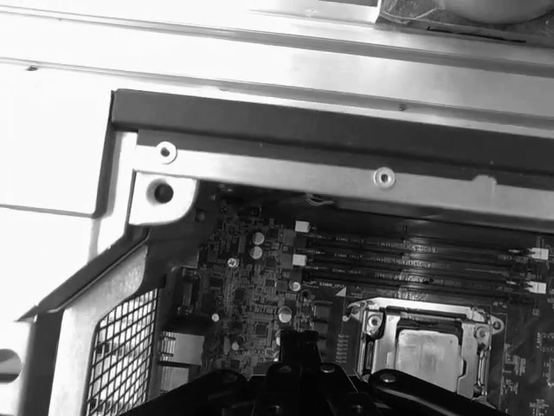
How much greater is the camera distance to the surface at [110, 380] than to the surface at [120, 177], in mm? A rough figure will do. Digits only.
60

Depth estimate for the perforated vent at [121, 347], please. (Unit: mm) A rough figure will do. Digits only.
147

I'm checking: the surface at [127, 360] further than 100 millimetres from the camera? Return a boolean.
true

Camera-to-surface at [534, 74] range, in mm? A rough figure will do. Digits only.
255

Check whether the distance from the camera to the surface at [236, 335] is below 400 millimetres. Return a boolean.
true

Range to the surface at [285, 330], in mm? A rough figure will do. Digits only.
221

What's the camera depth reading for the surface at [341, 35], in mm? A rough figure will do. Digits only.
256

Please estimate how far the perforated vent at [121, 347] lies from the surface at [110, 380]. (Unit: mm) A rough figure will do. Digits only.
13

